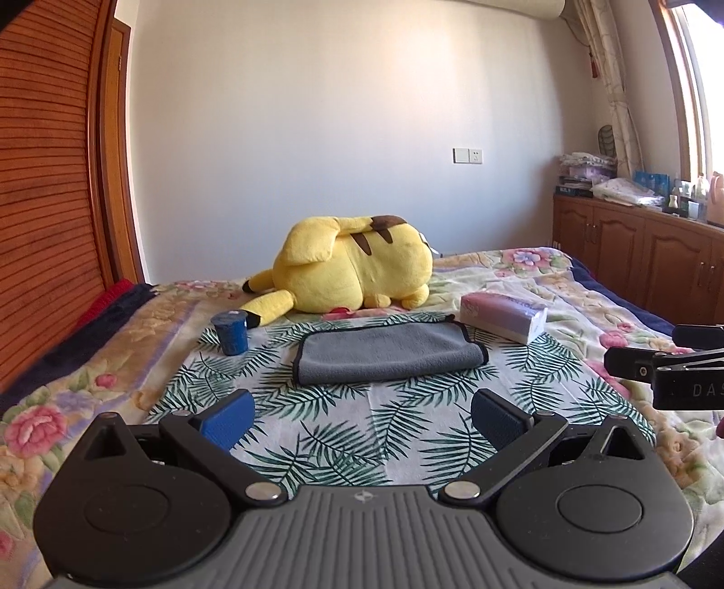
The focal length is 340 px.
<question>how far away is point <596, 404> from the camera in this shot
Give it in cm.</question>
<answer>37.7 cm</answer>
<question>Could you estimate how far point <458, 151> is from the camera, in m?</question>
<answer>1.638 m</answer>
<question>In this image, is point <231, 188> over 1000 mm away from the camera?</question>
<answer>Yes</answer>
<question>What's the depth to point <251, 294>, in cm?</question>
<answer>92.1 cm</answer>
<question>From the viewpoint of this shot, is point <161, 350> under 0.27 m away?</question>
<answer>No</answer>
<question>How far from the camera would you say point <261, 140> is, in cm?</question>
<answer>153.7 cm</answer>
